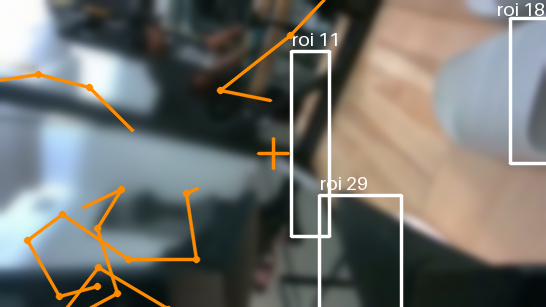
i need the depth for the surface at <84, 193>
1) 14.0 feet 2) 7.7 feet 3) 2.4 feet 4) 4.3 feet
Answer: 1) 14.0 feet
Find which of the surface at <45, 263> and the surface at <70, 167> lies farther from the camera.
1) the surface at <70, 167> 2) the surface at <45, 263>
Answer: 1) the surface at <70, 167>
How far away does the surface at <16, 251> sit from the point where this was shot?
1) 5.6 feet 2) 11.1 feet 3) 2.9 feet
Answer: 2) 11.1 feet
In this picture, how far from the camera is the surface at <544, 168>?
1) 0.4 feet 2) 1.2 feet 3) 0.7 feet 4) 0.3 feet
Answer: 3) 0.7 feet
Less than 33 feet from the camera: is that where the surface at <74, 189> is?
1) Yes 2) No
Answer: 1) Yes
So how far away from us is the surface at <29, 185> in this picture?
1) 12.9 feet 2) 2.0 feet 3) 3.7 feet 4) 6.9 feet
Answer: 1) 12.9 feet
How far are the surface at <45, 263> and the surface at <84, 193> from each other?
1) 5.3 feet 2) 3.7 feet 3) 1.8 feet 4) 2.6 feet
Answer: 2) 3.7 feet
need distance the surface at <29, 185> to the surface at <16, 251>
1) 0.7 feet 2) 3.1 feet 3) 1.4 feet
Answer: 2) 3.1 feet
